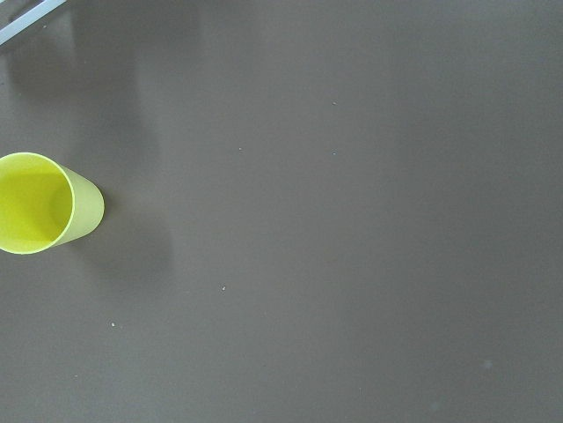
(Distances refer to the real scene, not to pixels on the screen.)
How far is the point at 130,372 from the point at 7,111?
0.276 m

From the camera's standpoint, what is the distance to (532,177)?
0.398 meters

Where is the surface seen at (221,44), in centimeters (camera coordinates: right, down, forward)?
(-5.9, -16.5, 39.9)

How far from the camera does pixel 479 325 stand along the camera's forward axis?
39.0 cm

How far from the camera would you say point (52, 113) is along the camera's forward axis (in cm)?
39.3

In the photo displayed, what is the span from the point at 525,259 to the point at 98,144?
425mm

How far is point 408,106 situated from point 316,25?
12.0 centimetres

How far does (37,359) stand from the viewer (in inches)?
15.00

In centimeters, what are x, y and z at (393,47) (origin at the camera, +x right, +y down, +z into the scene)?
(11.0, -16.4, 40.2)

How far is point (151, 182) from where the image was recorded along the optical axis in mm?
391

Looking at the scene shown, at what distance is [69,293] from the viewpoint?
0.385m

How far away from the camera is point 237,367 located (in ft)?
1.259

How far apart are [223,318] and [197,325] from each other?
2.6cm

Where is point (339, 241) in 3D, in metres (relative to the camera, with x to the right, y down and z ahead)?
(0.055, 0.026, 0.392)

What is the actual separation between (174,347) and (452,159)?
0.321m

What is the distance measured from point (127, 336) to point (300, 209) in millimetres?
202

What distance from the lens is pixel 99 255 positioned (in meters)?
0.387

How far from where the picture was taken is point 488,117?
0.400 m
